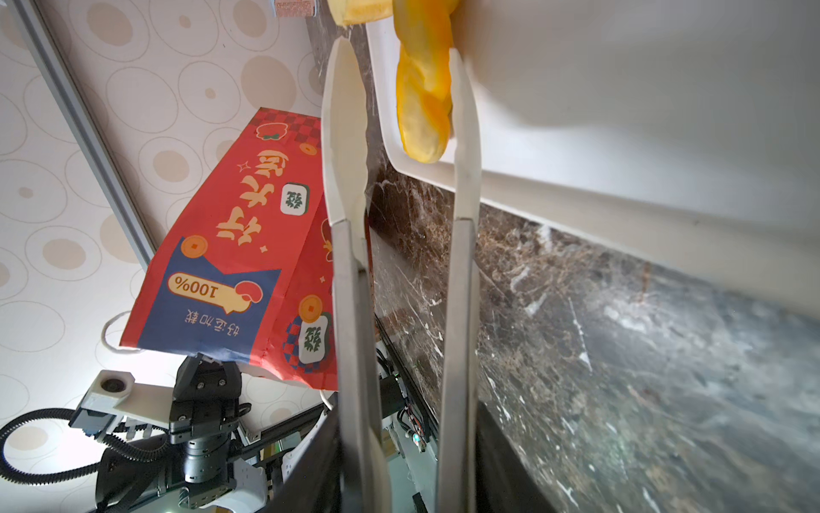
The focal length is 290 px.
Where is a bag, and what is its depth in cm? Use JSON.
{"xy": [235, 300], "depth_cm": 26.5}
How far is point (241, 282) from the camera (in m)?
0.27
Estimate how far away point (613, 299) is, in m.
0.12
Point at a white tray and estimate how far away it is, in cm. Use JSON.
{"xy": [650, 109], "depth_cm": 8.6}
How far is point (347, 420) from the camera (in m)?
0.07
